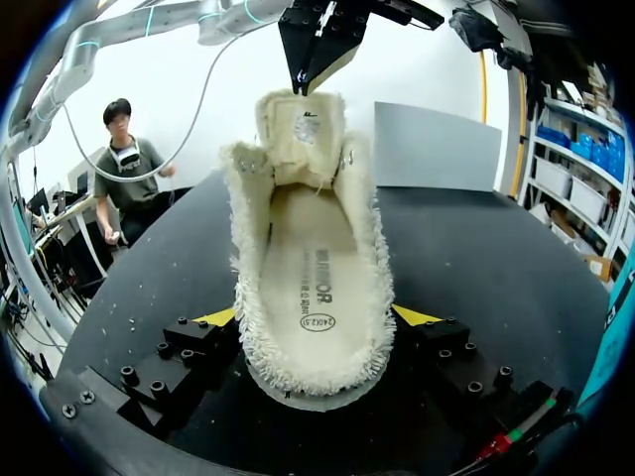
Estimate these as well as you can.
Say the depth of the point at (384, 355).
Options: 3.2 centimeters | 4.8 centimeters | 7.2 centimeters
7.2 centimeters

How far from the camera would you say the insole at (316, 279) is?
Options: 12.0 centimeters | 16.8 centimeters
12.0 centimeters

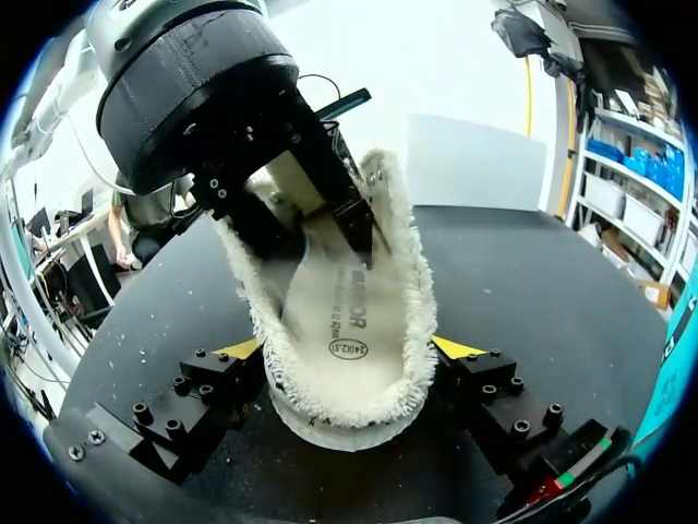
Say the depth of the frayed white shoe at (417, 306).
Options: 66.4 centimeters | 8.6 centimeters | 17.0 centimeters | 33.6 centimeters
8.6 centimeters

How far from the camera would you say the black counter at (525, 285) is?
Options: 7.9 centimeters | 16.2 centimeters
16.2 centimeters

